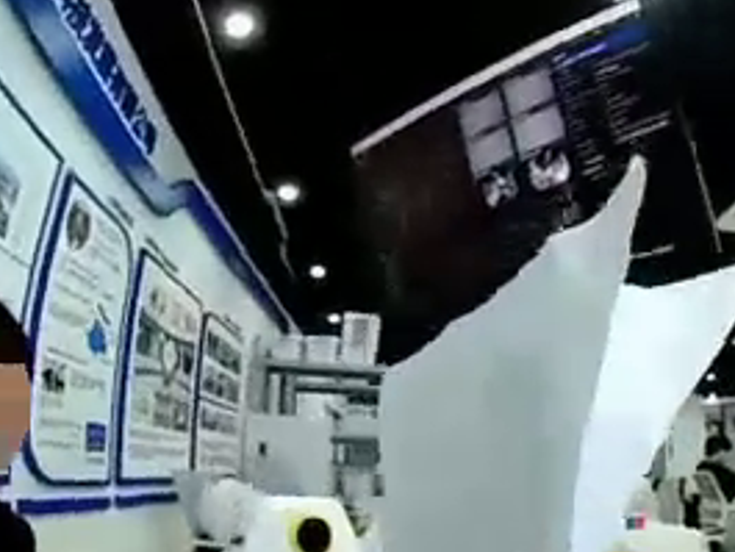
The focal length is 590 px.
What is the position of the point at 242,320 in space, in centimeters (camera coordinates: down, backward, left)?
(33.1, -453.7, 99.9)

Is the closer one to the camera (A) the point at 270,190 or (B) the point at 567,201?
(B) the point at 567,201

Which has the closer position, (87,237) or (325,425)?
(87,237)

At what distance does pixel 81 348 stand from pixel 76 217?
0.49 metres

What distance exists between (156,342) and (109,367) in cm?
52.7

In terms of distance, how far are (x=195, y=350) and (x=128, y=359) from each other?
915 millimetres

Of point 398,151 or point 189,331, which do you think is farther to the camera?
point 189,331

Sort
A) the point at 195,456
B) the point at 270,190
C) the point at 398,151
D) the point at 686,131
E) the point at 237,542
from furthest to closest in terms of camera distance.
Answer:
the point at 270,190 → the point at 195,456 → the point at 398,151 → the point at 686,131 → the point at 237,542

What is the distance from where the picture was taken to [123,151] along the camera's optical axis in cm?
237.8

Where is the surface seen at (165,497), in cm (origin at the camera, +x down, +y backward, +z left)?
(113.5, -289.0, 117.3)

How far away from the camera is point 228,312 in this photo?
417.5 cm

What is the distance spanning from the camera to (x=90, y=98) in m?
2.04

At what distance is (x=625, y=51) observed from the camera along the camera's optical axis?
2.124ft

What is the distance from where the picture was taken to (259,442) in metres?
4.34

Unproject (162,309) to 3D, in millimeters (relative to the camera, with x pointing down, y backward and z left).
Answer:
(159, -2993, 1116)

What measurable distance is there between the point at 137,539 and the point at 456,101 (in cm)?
257.4

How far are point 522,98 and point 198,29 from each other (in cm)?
237.4

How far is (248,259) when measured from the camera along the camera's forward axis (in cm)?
447.4

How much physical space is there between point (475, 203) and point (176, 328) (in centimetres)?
267.4

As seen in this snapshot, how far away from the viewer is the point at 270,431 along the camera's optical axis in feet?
14.37

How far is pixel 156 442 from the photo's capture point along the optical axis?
9.339 feet

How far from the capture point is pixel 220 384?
13.067 feet

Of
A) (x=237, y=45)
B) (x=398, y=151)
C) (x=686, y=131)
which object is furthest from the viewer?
(x=237, y=45)
